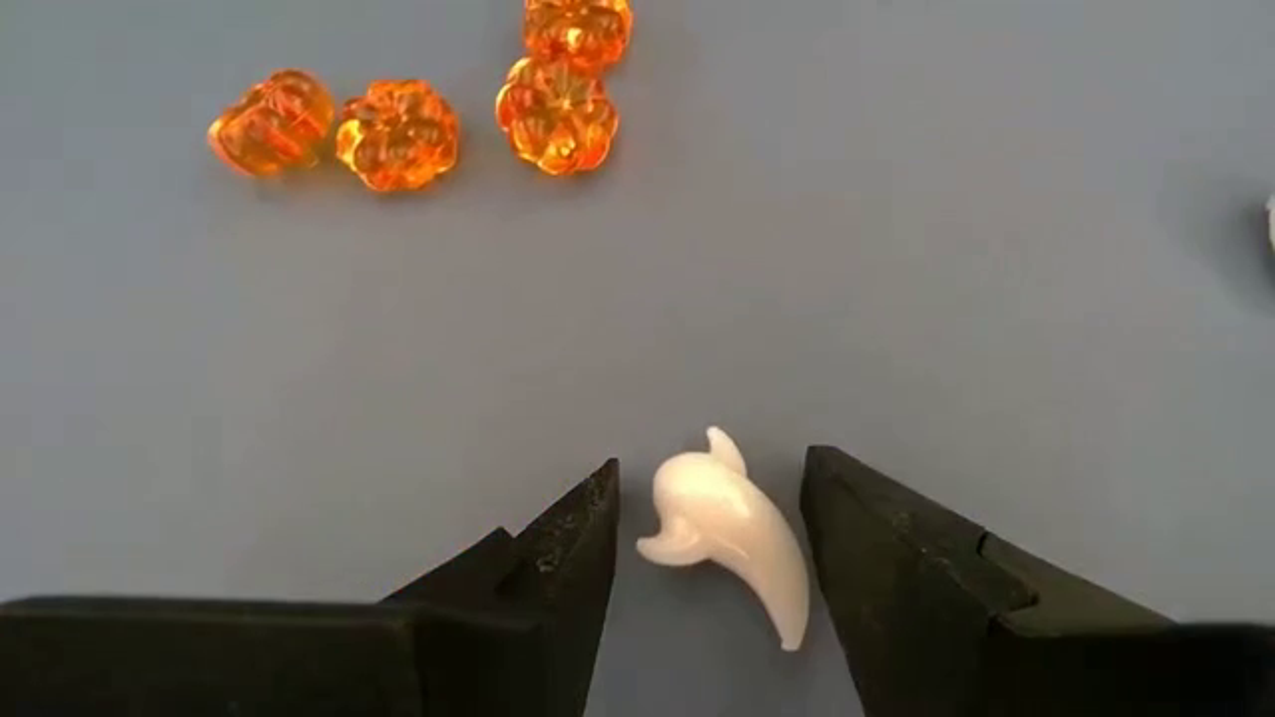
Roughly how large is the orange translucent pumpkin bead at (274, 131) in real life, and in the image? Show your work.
True span ≈ 2.4 cm
Edges: (238, 168), (321, 85)
Apparent span = sqrt((321 - 238)^2 + (168 - 85)^2) = 117 px
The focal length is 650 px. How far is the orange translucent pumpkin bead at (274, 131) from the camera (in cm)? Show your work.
Depth = focal length * true span / apparent span = 650 * 2.4 / 117 = 13.3 cm
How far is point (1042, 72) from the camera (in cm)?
14.6
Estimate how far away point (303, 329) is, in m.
0.126
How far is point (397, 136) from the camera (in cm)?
13.0
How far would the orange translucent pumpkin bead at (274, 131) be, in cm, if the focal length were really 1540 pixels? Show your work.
Depth = focal length * true span / apparent span = 1540 * 2.4 / 117 = 31.6 cm
